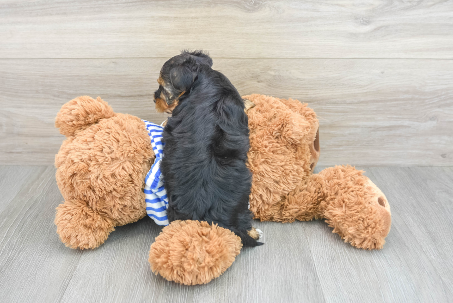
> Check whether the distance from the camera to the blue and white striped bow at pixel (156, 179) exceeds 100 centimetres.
no
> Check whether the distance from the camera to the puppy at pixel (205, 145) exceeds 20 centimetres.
yes
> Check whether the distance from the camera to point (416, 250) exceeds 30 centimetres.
yes
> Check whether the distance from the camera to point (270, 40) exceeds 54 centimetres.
yes
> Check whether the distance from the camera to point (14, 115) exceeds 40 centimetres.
yes
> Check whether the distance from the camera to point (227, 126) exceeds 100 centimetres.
no
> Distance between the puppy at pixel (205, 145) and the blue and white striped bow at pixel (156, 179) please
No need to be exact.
about 8 centimetres
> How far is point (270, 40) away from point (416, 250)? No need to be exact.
about 37 centimetres
